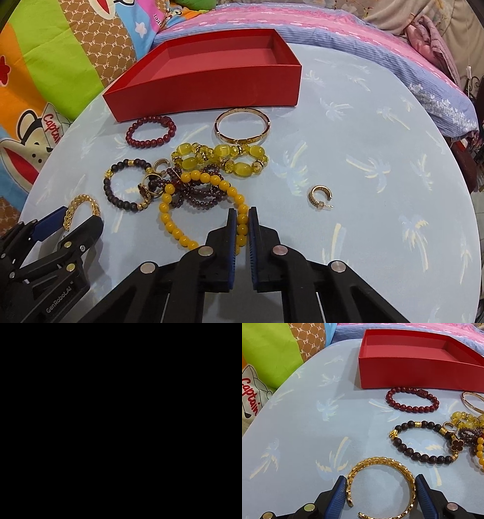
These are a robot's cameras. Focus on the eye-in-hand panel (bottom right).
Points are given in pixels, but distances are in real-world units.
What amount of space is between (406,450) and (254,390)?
0.995ft

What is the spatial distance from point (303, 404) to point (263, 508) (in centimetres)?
14.7

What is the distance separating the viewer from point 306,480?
0.125 m

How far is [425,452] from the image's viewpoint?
136 millimetres

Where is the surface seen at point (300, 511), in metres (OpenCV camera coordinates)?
(-0.036, 0.048, 0.067)

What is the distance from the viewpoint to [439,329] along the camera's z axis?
487mm

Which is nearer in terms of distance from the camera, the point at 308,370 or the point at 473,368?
the point at 473,368

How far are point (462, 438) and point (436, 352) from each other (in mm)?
305

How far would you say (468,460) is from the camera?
4.81 inches

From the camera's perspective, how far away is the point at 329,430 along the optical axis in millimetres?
167

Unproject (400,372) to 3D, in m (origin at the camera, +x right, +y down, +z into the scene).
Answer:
(0.050, -0.067, 0.194)

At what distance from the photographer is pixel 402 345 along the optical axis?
1.211 feet

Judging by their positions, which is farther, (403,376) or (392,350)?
(392,350)

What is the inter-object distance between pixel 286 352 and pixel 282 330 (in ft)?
0.195

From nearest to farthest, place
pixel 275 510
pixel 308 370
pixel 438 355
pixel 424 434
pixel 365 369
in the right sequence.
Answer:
1. pixel 275 510
2. pixel 424 434
3. pixel 365 369
4. pixel 308 370
5. pixel 438 355

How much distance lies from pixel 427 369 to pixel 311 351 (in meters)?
0.315

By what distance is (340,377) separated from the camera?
253 millimetres

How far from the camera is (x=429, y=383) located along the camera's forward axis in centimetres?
20.1

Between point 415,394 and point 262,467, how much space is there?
0.218 metres

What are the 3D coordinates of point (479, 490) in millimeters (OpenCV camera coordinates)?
(107, 62, 98)

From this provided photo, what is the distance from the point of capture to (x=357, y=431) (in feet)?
0.534

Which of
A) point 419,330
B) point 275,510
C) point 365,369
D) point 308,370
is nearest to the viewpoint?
point 275,510

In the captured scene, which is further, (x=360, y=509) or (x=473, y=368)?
(x=473, y=368)
